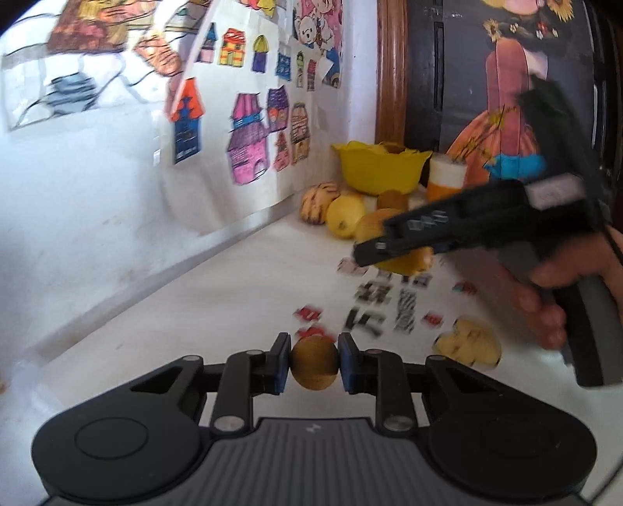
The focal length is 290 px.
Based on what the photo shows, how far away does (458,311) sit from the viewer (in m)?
0.246

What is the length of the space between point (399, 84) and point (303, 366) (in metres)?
0.709

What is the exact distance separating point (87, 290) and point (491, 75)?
1065 mm

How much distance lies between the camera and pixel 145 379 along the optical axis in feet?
0.244

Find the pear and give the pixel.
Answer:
(404, 261)

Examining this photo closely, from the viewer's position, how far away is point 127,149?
176 millimetres

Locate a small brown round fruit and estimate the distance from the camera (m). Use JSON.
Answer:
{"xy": [315, 362], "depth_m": 0.122}

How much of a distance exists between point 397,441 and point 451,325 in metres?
0.202

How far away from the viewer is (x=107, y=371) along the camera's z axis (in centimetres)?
13.5

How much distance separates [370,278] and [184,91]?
0.260 metres

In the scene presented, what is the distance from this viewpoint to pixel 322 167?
55.3cm

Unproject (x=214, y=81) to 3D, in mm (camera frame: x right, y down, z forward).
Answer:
(-99, -188, 231)

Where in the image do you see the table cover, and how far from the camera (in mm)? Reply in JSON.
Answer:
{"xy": [234, 295], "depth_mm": 240}

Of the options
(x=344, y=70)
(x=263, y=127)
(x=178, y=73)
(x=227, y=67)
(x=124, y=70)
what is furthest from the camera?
(x=344, y=70)

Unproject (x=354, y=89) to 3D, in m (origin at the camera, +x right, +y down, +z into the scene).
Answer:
(0.106, -0.460, 0.629)

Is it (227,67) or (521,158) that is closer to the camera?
(227,67)

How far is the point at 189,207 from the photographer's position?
25.1 centimetres

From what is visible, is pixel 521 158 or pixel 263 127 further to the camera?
pixel 521 158

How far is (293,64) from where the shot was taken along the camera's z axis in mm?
354

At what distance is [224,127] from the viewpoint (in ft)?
0.889
